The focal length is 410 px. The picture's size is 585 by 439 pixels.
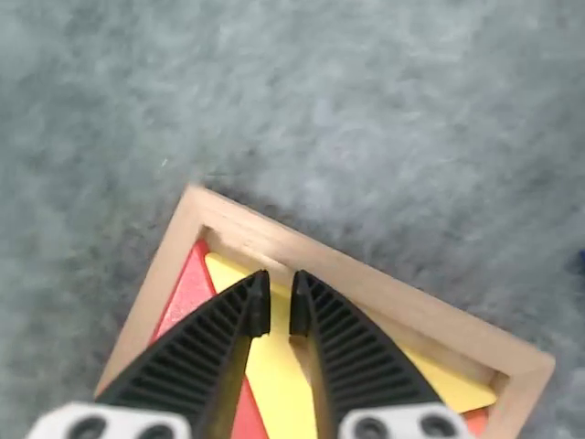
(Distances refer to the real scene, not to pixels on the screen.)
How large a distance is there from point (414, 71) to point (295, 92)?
3.7cm

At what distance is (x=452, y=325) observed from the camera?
0.414ft

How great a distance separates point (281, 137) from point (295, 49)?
2.8 cm

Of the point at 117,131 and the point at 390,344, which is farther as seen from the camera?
the point at 117,131

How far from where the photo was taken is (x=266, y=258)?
0.134 meters

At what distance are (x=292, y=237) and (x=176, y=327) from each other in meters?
0.047

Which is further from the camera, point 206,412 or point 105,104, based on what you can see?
point 105,104

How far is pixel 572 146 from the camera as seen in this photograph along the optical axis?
4.88 inches

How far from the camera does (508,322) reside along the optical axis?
5.07 inches

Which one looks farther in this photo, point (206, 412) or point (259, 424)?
point (259, 424)

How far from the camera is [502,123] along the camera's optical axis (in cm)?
12.6

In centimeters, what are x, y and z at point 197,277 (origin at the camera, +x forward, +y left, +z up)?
(13.4, 3.4, -1.9)

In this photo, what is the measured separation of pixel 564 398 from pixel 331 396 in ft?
0.300

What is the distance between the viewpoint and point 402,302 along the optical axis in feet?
0.419

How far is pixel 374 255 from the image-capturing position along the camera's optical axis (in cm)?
13.2

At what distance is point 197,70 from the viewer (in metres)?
0.135

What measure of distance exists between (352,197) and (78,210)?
9.4 cm

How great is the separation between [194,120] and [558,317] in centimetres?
13.1

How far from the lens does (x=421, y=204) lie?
13.0 centimetres

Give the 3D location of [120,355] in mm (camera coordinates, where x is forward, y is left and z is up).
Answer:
(139, 61, -45)

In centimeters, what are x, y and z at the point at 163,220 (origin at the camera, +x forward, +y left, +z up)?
(13.9, 4.7, 0.0)
